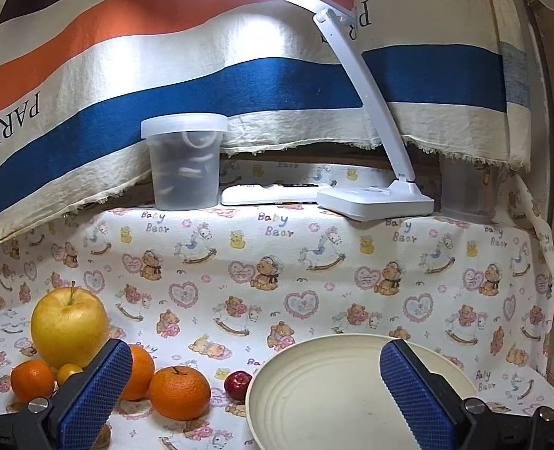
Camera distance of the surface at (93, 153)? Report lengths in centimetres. Around 28.9 centimetres.
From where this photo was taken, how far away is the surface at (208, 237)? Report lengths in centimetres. 30.7 centimetres or so.
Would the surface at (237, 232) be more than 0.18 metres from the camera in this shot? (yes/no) Yes
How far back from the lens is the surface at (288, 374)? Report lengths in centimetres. Depth: 24.7 centimetres.
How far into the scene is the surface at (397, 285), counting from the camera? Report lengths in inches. Somewhere near 11.8 inches.
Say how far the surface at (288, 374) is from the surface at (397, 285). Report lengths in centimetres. Estimated: 14.8 centimetres.
